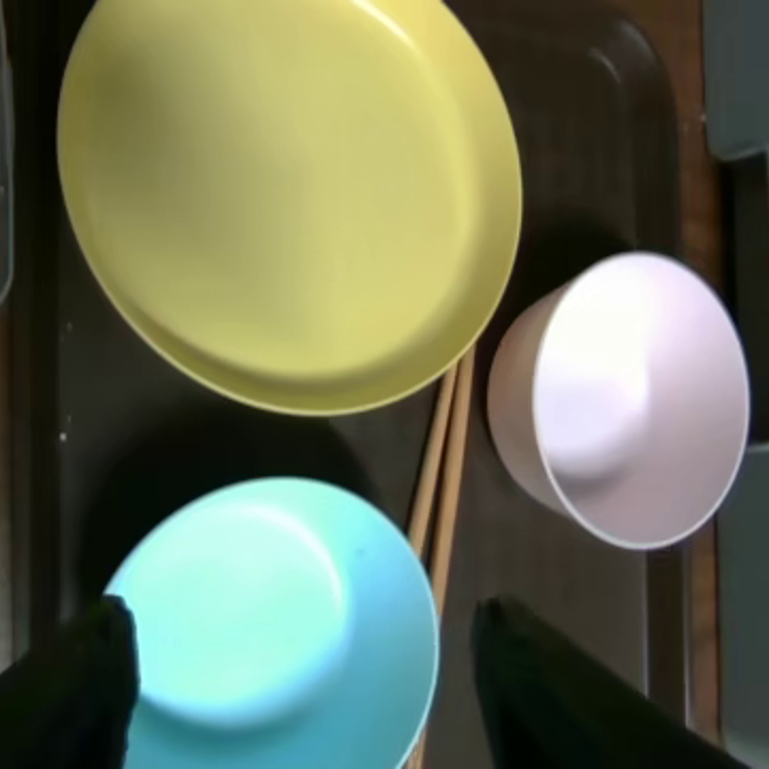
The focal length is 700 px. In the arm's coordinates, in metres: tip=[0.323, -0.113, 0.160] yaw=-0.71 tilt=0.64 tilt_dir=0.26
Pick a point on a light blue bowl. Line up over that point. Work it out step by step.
Light blue bowl: at (274, 588)
Where the gripper would land: (117, 505)
Offset right in the image ≈ 0.060 m
Offset up in the image ≈ -0.033 m
Image right, in the arm's axes = (cos(yaw), sin(yaw)) = (cos(-0.71), sin(-0.71)) = (0.758, -0.652)
Image up, in the arm's axes = (-sin(yaw), cos(yaw)) = (0.652, 0.758)
Move = offset right × image right + offset up × image up = 0.060 × (0.758, -0.652) + (-0.033) × (0.652, 0.758) = (0.024, -0.064) m
Target = tip + move = (0.323, -0.113) + (0.024, -0.064) = (0.347, -0.177) m
Distance to move = √(0.024² + (-0.064)²) = 0.068 m
Lined up before moving (within 0.02 m)? 0.068 ≥ 0.02, so no
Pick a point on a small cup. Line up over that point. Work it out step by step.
Small cup: at (620, 387)
Where the gripper would land: (117, 505)
Offset right in the image ≈ 0.231 m
Offset up in the image ≈ 0.048 m
Image right, in the arm's axes = (cos(yaw), sin(yaw)) = (cos(-0.71), sin(-0.71)) = (0.758, -0.652)
Image up, in the arm's axes = (-sin(yaw), cos(yaw)) = (0.652, 0.758)
Move = offset right × image right + offset up × image up = 0.231 × (0.758, -0.652) + 0.048 × (0.652, 0.758) = (0.206, -0.114) m
Target = tip + move = (0.323, -0.113) + (0.206, -0.114) = (0.529, -0.227) m
Distance to move = √(0.206² + (-0.114)²) = 0.235 m
Lined up before moving (within 0.02 m)? 0.235 ≥ 0.02, so no
